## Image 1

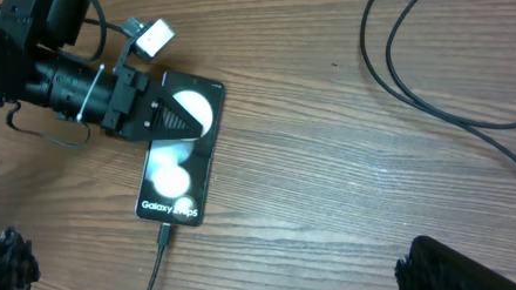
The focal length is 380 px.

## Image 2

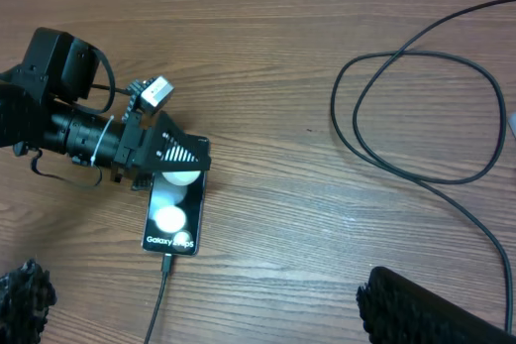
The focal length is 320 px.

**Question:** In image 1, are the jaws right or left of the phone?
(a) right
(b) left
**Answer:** (a)

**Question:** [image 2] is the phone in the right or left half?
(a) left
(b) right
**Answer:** (a)

